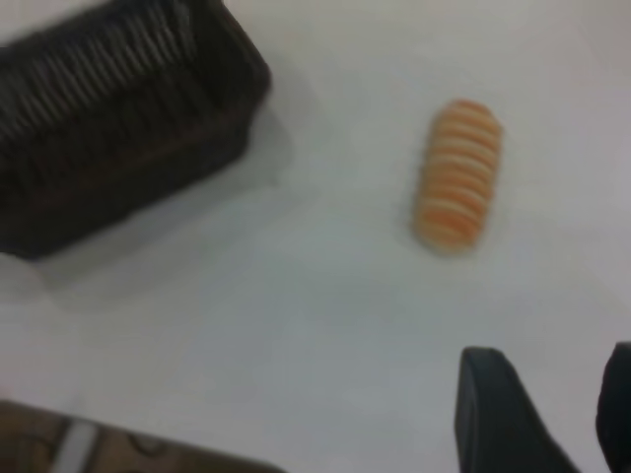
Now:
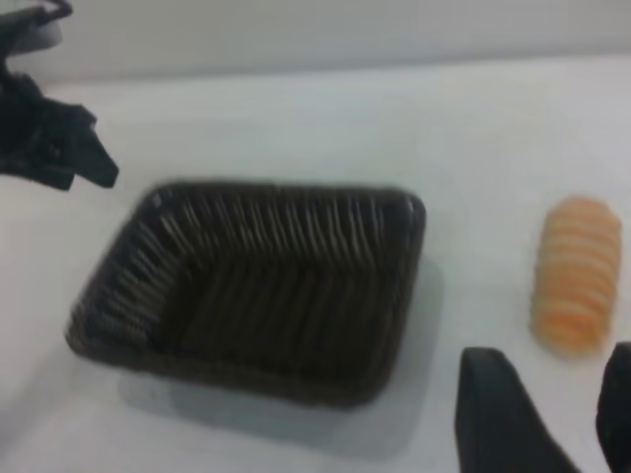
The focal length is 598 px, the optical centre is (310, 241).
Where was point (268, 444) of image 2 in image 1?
[147, 341]
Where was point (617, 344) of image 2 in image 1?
[489, 243]
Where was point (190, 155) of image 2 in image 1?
hidden
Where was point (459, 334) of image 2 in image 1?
[344, 233]
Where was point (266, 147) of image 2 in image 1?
hidden
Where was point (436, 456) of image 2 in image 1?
[315, 348]
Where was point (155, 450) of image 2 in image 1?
[22, 349]
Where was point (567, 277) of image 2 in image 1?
[449, 177]
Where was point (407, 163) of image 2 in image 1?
[301, 56]
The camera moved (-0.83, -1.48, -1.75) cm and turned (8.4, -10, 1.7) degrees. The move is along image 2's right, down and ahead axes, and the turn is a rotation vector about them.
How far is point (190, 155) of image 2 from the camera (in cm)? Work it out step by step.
Match in image 1: hidden, so can't triangulate
Depth ≈ 79.3 cm
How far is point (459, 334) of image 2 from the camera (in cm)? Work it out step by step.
Match in image 1: (344, 233)
Lens distortion: small
With the camera's turn undone = (344, 233) rotated by (-8.4, 10, -1.7) degrees = (453, 320)
Shift in y = 320 - 334 = -14 px
Pixels from centre = 320 - 241 = 79 px
Depth = (focal length × move down - pixels from centre × move ahead) / shift = (598 × (-1.48) - 79 × (-1.75)) / (-14) = (-885.04 - (-138.25)) / (-14) = -746.79 / (-14) = 53.3 cm
